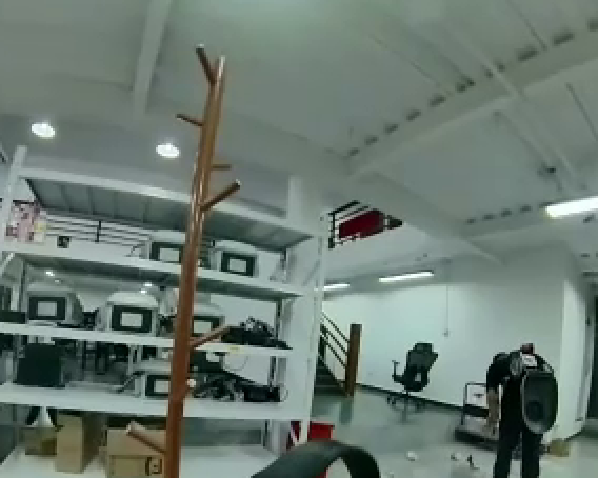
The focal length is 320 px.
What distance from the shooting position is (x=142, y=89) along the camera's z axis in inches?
83.19

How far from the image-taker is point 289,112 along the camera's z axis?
2694mm

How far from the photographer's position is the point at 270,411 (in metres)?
1.792

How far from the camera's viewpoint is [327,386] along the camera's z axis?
519.9cm

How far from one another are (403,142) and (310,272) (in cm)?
130.0

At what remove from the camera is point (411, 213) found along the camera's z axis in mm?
3675

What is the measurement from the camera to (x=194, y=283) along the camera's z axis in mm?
580

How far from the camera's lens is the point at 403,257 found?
5.597 meters

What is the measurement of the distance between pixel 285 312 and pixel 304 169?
51.38 inches

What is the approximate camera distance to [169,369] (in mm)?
1657

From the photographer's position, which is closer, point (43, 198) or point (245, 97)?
point (43, 198)

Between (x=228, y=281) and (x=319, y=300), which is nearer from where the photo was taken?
(x=228, y=281)

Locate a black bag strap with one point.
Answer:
[323,464]

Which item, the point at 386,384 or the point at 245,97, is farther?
the point at 386,384

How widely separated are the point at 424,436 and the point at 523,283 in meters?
2.716

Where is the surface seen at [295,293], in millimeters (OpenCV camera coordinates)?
(-16, 354, 2093)

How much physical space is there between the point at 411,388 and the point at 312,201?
3582 mm

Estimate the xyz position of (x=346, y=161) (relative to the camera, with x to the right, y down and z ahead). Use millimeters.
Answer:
(458, -760, 3247)
